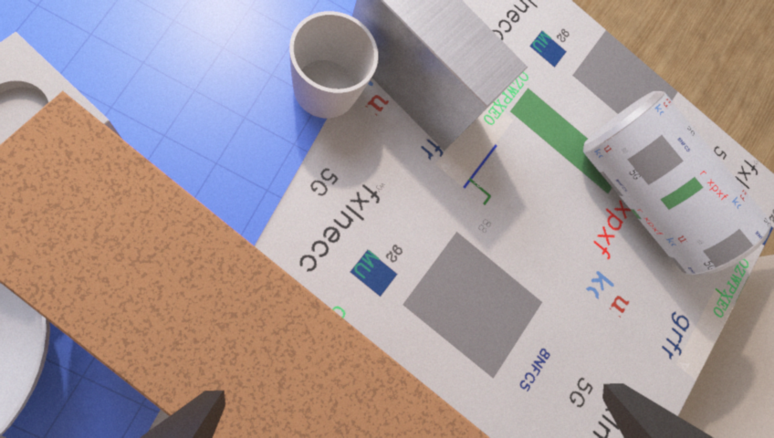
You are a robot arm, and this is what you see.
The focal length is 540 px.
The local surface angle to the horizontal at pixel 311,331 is 0 degrees.
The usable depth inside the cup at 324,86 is 49 mm.
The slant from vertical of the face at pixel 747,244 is 69 degrees.
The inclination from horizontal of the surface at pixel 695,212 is 42 degrees.
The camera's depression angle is 72 degrees.
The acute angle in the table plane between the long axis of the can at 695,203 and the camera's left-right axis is 50 degrees.
